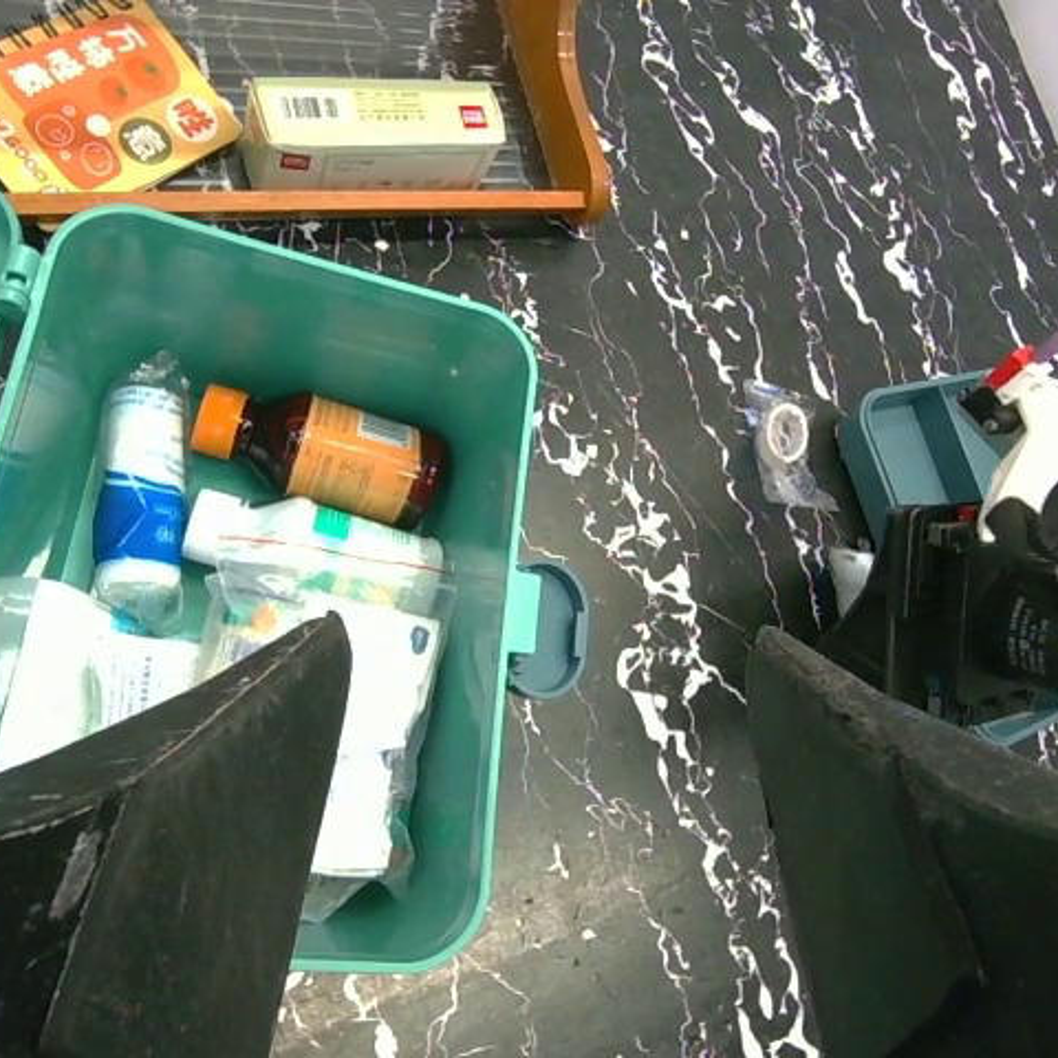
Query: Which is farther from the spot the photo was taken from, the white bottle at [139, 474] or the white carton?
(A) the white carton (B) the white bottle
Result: A
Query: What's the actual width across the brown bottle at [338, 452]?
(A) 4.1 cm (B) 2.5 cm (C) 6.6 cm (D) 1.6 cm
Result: A
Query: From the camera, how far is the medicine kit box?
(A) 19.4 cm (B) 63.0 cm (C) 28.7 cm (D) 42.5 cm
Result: C
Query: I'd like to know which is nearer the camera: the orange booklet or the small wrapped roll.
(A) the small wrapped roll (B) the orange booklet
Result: B
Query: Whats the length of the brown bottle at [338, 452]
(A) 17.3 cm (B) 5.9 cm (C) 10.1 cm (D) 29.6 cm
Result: C
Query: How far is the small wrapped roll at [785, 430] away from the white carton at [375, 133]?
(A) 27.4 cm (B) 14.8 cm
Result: A
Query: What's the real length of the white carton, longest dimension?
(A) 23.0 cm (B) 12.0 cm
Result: B
